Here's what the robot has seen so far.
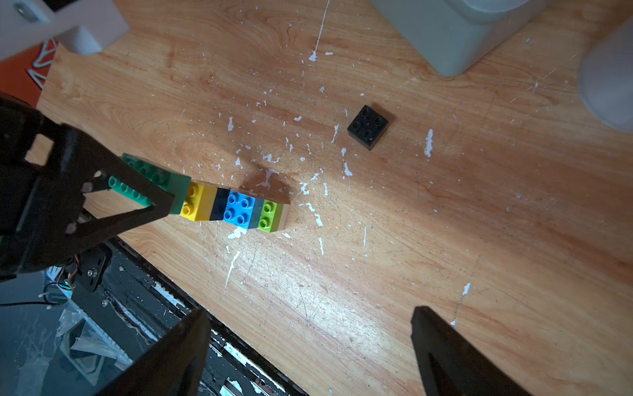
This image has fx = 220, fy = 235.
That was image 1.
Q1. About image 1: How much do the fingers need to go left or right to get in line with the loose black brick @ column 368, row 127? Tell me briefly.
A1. Probably 2.4 inches right.

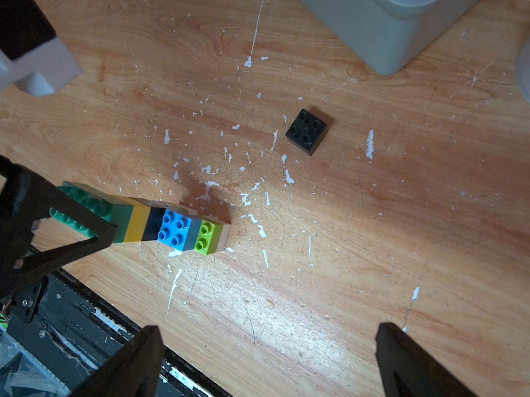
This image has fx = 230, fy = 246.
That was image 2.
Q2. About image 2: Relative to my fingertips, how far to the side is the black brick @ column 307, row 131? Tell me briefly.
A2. 1.5 inches right or so.

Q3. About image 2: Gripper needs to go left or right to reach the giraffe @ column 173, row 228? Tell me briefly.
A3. For the giraffe @ column 173, row 228, it's left.

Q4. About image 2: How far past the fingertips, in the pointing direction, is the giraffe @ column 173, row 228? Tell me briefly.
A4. That'd be 5.3 inches.

